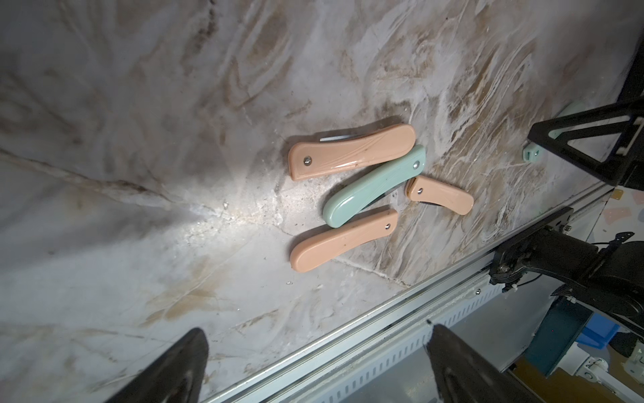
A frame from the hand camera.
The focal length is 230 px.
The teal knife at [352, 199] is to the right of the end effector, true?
Yes
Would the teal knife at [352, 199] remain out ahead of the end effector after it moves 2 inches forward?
Yes
